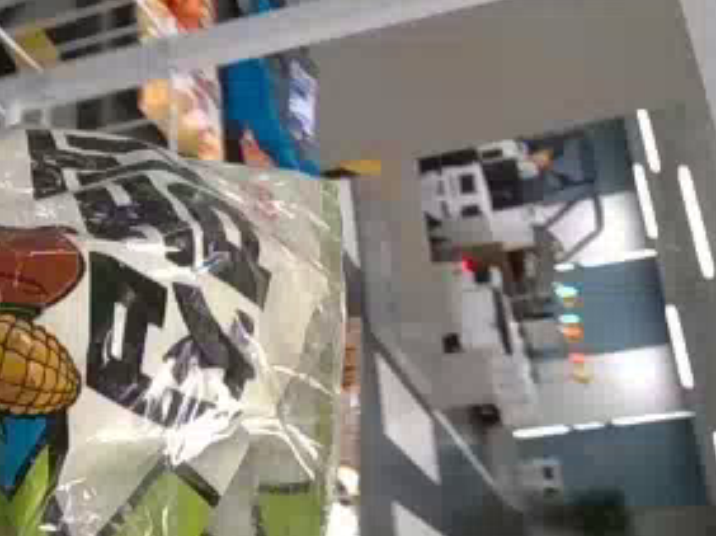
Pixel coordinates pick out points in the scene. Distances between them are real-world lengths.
Operator: Compute the norm of the vector from pixel (270, 107) to pixel (699, 59).
Robot: That's roughly 117cm.
Operator: So how far away from us is pixel (265, 41) in this picture?
Robot: 50cm, roughly.
Operator: Distance of pixel (435, 130) from the lens?
Robot: It's about 229cm away.
Operator: What is the depth value of pixel (699, 59)?
Robot: 44cm, roughly.
